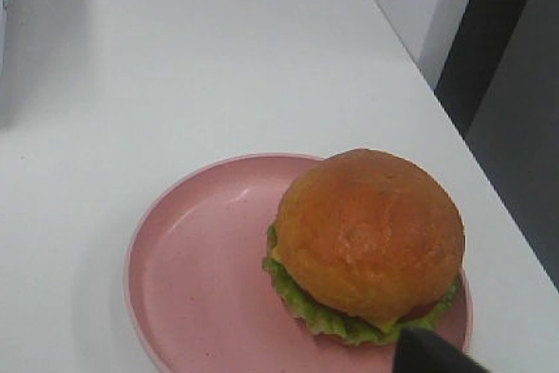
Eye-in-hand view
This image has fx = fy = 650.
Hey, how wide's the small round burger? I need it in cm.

The span of the small round burger from edge to edge is 10.2 cm.

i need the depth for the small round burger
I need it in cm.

In camera coordinates, the small round burger has a depth of 31.4 cm.

